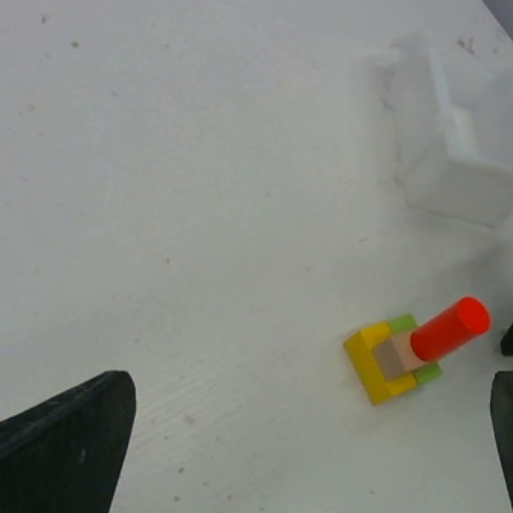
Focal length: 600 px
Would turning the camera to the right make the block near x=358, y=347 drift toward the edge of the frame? no
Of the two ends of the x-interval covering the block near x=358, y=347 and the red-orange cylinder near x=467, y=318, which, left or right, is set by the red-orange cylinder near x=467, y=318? right
